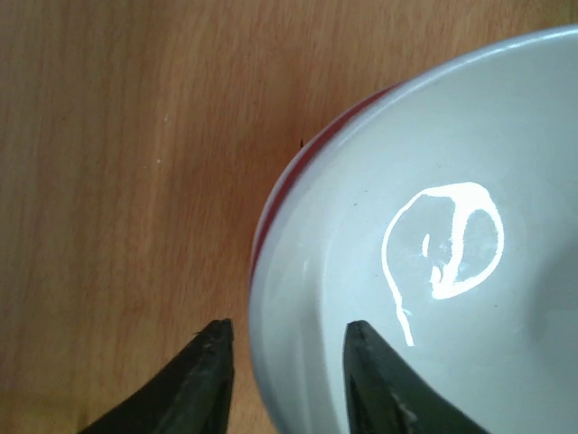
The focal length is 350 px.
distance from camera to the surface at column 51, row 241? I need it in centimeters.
approximately 16.1 cm

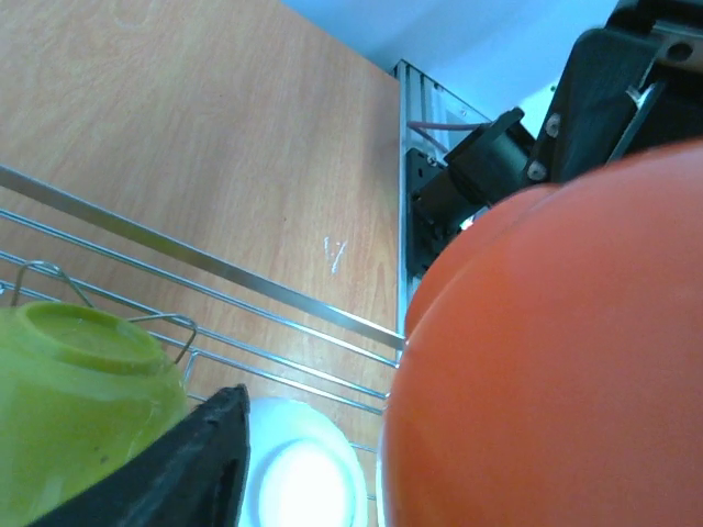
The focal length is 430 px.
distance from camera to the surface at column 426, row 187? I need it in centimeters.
approximately 49.5 cm

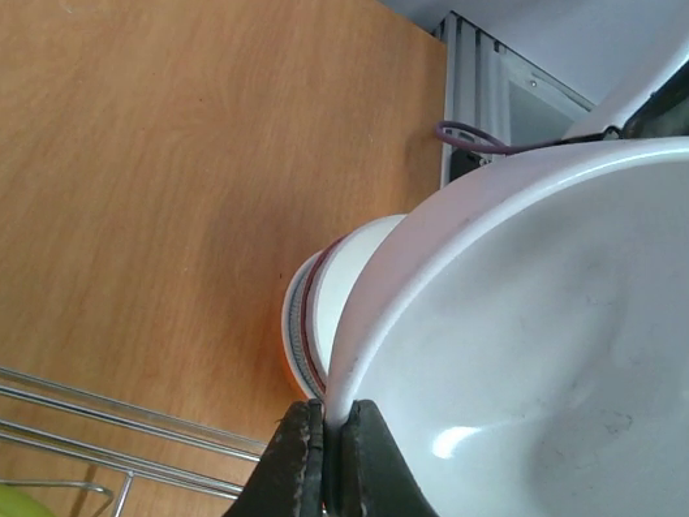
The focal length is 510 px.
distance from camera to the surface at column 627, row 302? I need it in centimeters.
approximately 13.2 cm

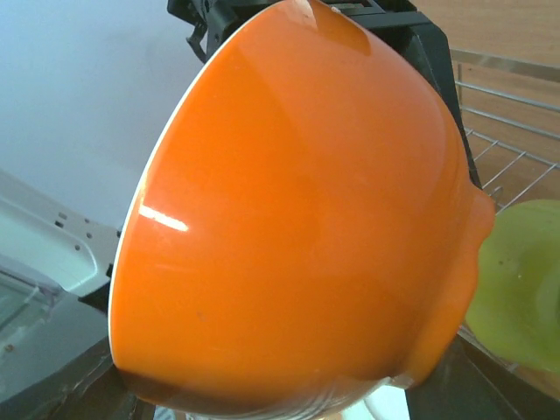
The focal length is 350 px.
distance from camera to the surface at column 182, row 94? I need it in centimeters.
approximately 63.5 cm

